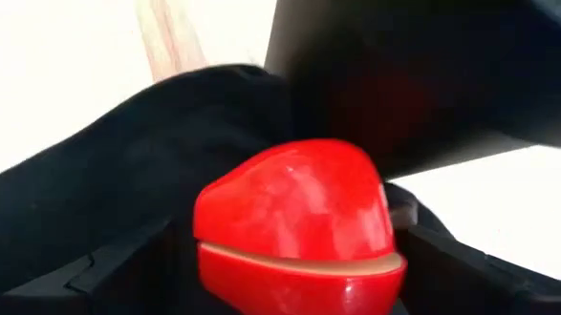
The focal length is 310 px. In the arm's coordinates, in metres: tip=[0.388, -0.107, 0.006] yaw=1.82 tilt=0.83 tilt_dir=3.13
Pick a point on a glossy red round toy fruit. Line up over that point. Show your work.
Glossy red round toy fruit: at (295, 250)
Going straight down, the gripper lands at: (282, 226)
Offset right in the picture ≈ -0.008 m, ignoring height (the point only appears right of the landing spot because of the viewpoint)
Offset up in the picture ≈ -0.014 m
Picture right, in the arm's axes = (cos(yaw), sin(yaw)) = (cos(1.82), sin(1.82)) = (-0.247, 0.969)
Picture up, in the arm's axes = (-sin(yaw), cos(yaw)) = (-0.969, -0.247)
Move = offset right · picture right + offset up · picture up = -0.008 · (-0.247, 0.969) + (-0.014) · (-0.969, -0.247) = (0.016, -0.004) m
Target = tip + move = (0.388, -0.107) + (0.016, -0.004) = (0.404, -0.111) m
Length of the move = √(0.016² + (-0.004)²) = 0.016 m
Lined up before moving (within 0.02 m)? 0.016 < 0.02, so yes
